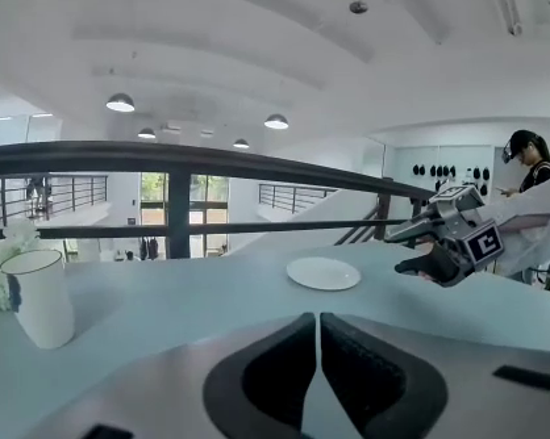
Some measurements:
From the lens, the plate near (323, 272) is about 41.3 cm away.
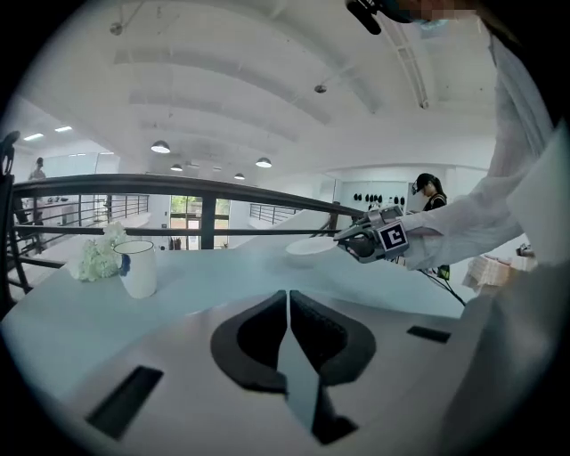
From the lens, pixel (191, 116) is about 287.2 cm away.
